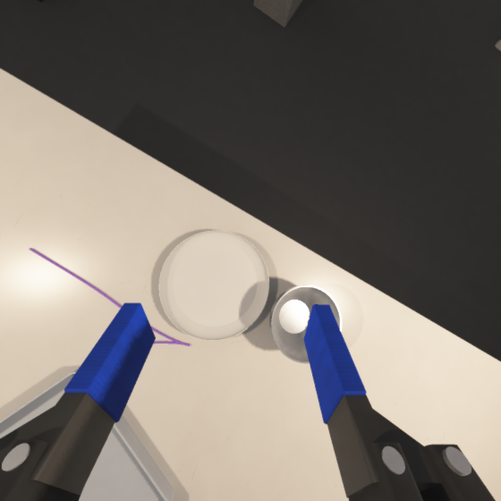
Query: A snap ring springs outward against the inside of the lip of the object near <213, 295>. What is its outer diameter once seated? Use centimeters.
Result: ~21.6 centimetres
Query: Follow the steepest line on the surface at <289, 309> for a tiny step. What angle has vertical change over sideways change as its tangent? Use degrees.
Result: ~0 deg
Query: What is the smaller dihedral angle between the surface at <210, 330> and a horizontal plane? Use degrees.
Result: ~28 deg
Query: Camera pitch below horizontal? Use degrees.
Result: ~78 deg
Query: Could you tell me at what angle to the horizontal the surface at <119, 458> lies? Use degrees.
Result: ~0 deg
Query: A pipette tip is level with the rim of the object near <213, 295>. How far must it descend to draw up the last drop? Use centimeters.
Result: ~1.7 centimetres
